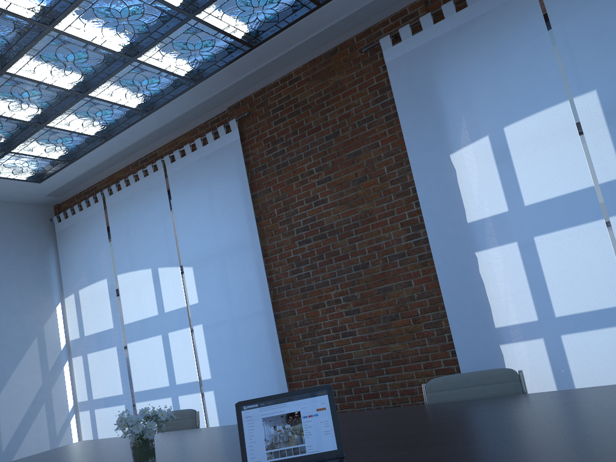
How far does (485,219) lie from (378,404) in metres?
1.94

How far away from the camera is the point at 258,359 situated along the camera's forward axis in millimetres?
5618

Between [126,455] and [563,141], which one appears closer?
[126,455]

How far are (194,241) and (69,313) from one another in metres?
2.75

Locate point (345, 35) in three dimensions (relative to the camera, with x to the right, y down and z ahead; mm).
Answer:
(357, -2061, 5062)

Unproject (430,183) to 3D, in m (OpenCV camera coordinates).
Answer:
(1.05, -0.59, 4.56)

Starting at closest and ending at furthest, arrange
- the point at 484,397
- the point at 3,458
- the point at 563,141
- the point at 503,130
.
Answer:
the point at 484,397 → the point at 563,141 → the point at 503,130 → the point at 3,458

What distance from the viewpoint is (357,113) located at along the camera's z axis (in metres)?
5.07

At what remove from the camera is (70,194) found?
7.72 meters

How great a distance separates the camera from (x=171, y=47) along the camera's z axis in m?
4.71

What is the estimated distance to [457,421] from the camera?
226 cm

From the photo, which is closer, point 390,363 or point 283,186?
point 390,363

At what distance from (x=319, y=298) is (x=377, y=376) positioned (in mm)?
943

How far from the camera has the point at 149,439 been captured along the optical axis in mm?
2703

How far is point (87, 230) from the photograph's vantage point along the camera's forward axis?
7431 mm

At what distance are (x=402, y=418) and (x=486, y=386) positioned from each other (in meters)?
0.56

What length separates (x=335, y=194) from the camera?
17.0 ft

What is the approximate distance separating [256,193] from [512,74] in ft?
9.14

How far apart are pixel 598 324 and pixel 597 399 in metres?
1.92

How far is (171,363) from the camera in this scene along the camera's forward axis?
21.0 ft

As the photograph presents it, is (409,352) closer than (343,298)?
Yes

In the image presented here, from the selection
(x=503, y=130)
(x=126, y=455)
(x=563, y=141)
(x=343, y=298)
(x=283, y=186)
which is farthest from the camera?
(x=283, y=186)

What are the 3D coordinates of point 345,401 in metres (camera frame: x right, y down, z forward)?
(0.36, 1.43, 5.09)
